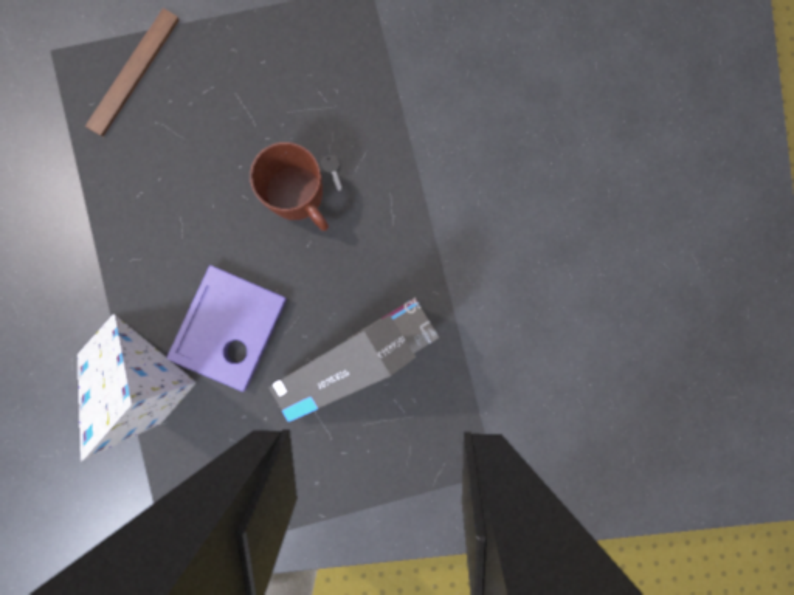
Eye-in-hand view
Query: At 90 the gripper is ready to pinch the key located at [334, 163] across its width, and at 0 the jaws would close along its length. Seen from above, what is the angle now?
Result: 70°
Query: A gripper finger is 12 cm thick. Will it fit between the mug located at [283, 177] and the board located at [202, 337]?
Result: no
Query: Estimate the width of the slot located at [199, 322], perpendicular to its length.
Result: 2 cm
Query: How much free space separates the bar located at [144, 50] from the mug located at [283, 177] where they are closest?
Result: 19 cm
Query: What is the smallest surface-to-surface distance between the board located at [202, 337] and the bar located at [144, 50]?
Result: 20 cm
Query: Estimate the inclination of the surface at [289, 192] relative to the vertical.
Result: 90°
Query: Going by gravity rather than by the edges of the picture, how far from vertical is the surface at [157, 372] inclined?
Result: 0°
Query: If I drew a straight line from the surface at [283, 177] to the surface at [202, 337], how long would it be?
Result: 21 cm
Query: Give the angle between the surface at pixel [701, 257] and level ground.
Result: 0°
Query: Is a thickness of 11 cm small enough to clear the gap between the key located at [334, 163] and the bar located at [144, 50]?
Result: yes
